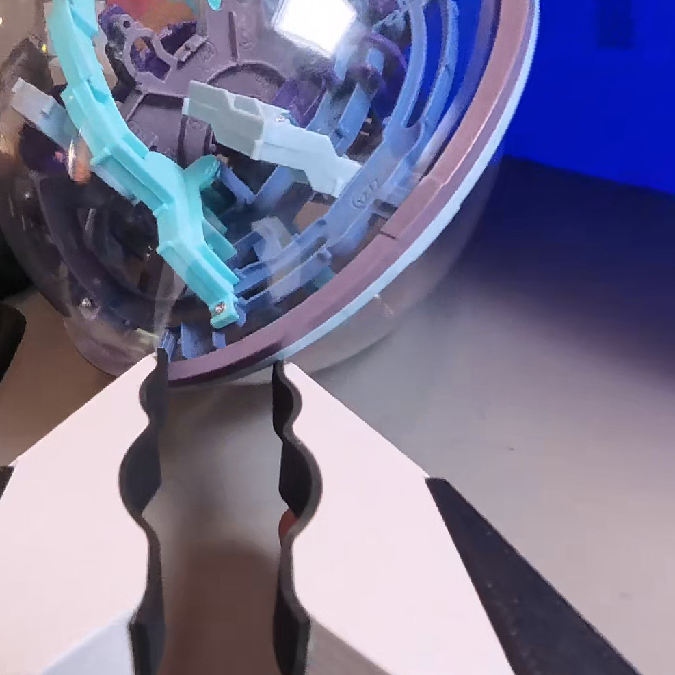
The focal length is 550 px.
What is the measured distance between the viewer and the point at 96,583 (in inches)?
2.54

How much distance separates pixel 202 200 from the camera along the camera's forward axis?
139 mm

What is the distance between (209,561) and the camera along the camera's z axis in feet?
0.569

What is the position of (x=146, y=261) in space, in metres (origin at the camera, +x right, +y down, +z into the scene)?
(-0.052, -0.019, 0.141)

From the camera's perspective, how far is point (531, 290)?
0.678 feet

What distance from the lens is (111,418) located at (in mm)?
98

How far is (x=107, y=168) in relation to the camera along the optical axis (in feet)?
0.426

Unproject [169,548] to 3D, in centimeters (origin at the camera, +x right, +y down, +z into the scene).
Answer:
(-6.3, 7.7, 18.3)

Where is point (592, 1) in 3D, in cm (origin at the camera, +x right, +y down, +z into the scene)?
(6.2, -8.6, 17.8)

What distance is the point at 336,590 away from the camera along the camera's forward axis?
0.232ft

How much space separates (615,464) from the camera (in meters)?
0.155

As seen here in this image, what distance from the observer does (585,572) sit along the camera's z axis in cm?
13.8
